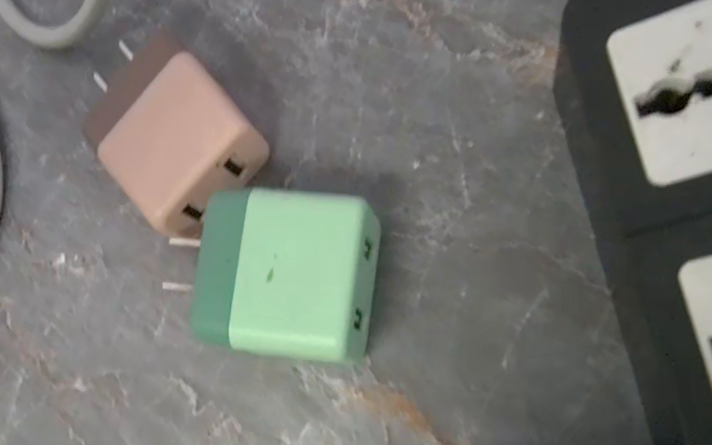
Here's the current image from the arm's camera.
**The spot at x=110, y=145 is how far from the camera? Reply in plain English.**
The z-distance from the camera to the spot at x=110, y=145 is 187 millimetres.

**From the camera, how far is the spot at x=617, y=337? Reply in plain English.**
The range from the camera to the spot at x=617, y=337 is 163 millimetres.

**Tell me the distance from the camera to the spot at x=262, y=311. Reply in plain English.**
The z-distance from the camera to the spot at x=262, y=311 is 160 millimetres.

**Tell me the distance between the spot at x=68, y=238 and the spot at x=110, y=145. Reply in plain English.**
The distance separating the spot at x=68, y=238 and the spot at x=110, y=145 is roughly 49 millimetres.

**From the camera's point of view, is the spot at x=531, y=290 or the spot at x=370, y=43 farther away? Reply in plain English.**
Comparing how far the spot at x=370, y=43 and the spot at x=531, y=290 are from the camera, the farther is the spot at x=370, y=43.

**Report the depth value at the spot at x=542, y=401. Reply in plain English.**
The spot at x=542, y=401 sits 163 millimetres from the camera.

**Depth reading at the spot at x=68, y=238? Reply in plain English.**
The spot at x=68, y=238 lies at roughly 216 millimetres from the camera.

